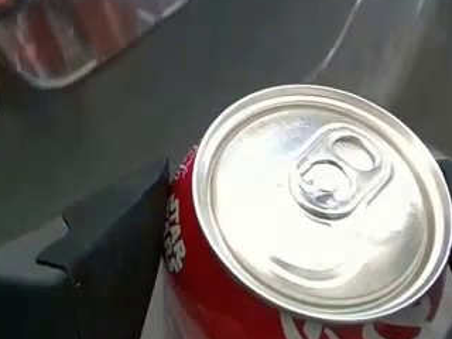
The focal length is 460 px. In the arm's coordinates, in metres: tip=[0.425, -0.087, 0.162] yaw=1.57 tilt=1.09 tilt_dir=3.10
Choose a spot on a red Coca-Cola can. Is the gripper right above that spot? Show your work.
Red Coca-Cola can: pixel (308, 232)
Going straight down, the gripper lands at: (300, 183)
Gap right in the picture: about -0.002 m
Gap up in the picture: about -0.020 m
Picture right, in the arm's axes = (cos(yaw), sin(yaw)) = (cos(1.57), sin(1.57)) = (0.001, 1.000)
Picture up, in the arm's axes = (-sin(yaw), cos(yaw)) = (-1.000, 0.001)
Move = gap right * picture right + gap up * picture up = -0.002 * (0.001, 1.000) + (-0.020) * (-1.000, 0.001) = (0.020, -0.002) m
Goal = tip + move = (0.425, -0.087) + (0.020, -0.002) = (0.445, -0.089) m
Distance to move = sqrt(0.020^2 + (-0.002)^2) = 0.02010 m
Lined up (within 0.02 m)? 0.02010 >= 0.02, so no
